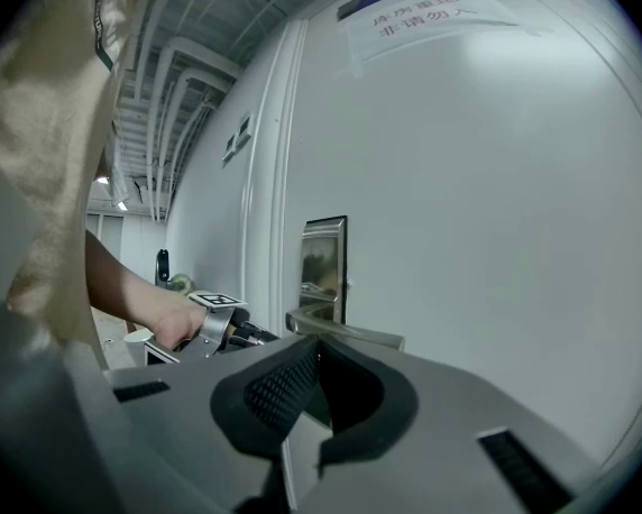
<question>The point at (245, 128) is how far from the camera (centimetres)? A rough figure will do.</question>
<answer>41</answer>
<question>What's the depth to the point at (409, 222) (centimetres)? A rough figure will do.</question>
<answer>16</answer>
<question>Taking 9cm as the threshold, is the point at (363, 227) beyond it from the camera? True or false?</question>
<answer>true</answer>
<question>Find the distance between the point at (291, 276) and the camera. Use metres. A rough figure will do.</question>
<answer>0.27</answer>
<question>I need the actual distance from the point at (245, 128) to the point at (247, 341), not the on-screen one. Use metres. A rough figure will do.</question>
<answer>0.57</answer>
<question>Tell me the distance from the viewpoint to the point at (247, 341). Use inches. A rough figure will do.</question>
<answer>7</answer>
